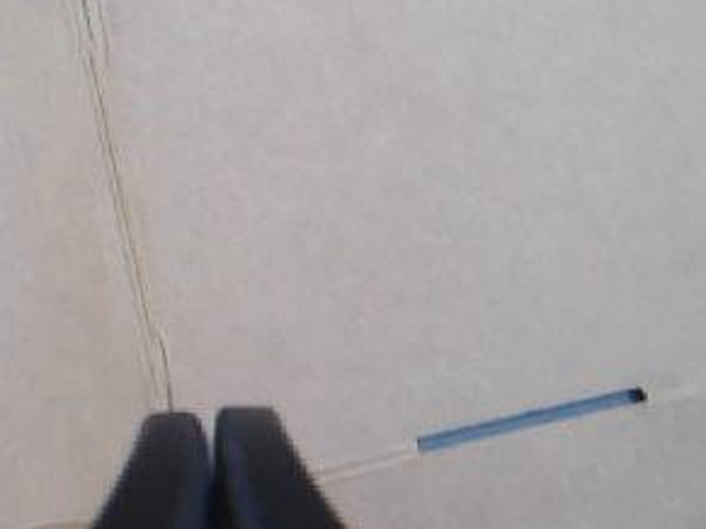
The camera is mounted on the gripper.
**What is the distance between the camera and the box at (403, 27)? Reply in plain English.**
I'd say 331 millimetres.

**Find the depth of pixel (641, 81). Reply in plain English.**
Somewhere near 342 millimetres.

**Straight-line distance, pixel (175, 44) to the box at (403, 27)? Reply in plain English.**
It comes to 63 millimetres.

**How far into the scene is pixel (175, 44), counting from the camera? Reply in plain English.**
316 millimetres.

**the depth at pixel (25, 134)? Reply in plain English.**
301 millimetres or so.

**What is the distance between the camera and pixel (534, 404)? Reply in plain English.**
Roughly 312 millimetres.

